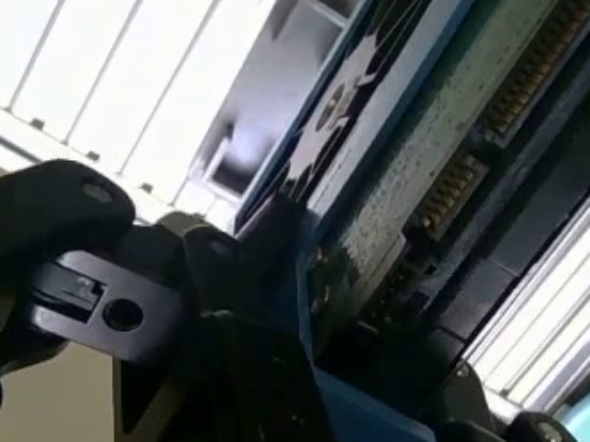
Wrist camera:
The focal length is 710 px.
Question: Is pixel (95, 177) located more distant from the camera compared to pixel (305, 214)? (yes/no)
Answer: no

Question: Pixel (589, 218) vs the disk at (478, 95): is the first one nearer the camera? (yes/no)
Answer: no

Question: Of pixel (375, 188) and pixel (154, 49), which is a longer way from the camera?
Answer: pixel (154, 49)

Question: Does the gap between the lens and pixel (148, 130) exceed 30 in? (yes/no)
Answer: no

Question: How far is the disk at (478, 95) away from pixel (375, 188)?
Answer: approximately 1.0 in

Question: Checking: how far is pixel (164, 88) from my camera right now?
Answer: approximately 18.4 in

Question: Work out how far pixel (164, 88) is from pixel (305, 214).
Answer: approximately 13.4 in

